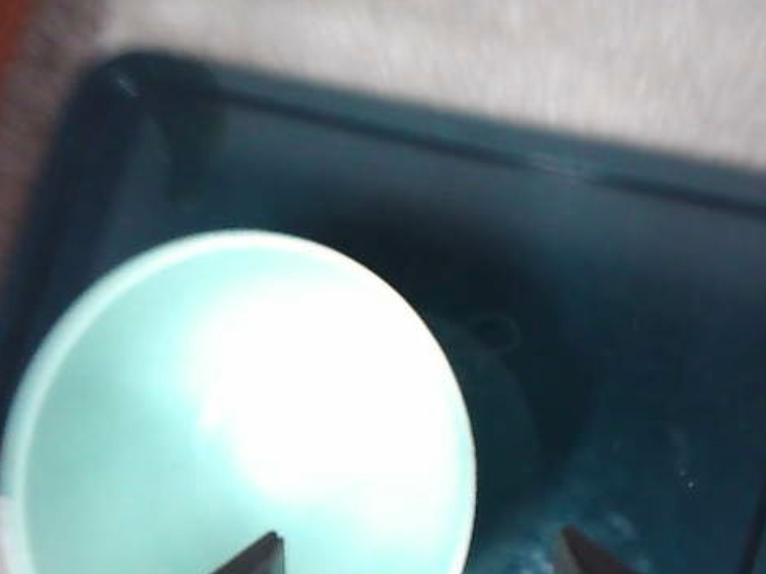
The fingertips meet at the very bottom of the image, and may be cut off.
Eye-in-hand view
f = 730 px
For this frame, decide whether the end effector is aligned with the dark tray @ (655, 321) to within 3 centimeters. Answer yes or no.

No.

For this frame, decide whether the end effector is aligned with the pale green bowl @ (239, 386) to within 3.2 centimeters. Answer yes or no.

No.

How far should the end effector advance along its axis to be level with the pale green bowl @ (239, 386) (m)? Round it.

0.10 meters.

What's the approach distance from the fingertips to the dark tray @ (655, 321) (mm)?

91 millimeters.

